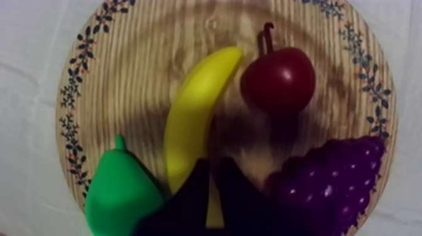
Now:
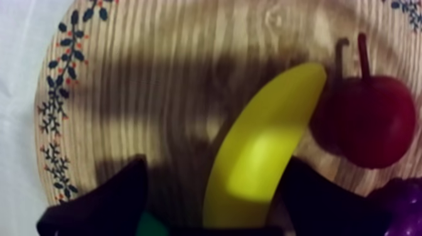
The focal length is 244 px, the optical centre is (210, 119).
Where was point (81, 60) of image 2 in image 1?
[91, 57]
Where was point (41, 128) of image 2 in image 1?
[61, 104]
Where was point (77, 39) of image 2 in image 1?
[89, 44]
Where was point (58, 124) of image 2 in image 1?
[73, 100]
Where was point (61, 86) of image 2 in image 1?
[78, 75]
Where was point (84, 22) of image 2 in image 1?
[94, 33]
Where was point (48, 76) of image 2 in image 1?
[69, 69]
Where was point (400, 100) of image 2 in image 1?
[289, 58]
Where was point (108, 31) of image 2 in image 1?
[108, 39]
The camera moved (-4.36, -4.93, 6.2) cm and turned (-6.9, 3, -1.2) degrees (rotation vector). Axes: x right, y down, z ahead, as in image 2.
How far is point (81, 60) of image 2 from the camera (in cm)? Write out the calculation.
Same point in image 1: (91, 57)
Lens distortion: too large to triangulate
Estimated depth ≈ 12.9 cm
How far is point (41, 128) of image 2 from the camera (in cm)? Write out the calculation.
Same point in image 1: (61, 104)
Lens distortion: too large to triangulate
Estimated depth ≈ 13.8 cm
